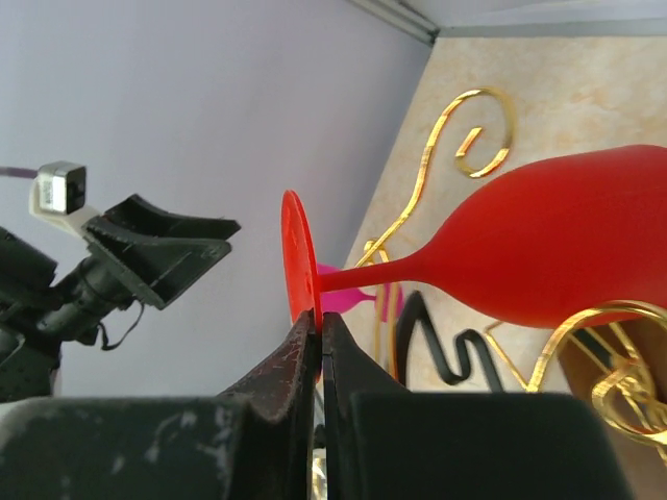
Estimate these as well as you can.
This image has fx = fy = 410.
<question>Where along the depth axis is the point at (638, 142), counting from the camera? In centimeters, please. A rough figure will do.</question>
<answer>39 centimeters</answer>
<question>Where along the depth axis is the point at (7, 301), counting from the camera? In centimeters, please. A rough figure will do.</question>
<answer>37 centimeters</answer>
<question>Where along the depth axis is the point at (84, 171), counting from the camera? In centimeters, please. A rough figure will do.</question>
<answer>39 centimeters</answer>
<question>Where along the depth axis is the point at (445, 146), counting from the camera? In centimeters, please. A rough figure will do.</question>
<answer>63 centimeters</answer>
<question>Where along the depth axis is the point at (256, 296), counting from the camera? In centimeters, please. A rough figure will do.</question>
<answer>88 centimeters</answer>
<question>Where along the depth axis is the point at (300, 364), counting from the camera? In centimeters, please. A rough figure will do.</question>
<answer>9 centimeters</answer>
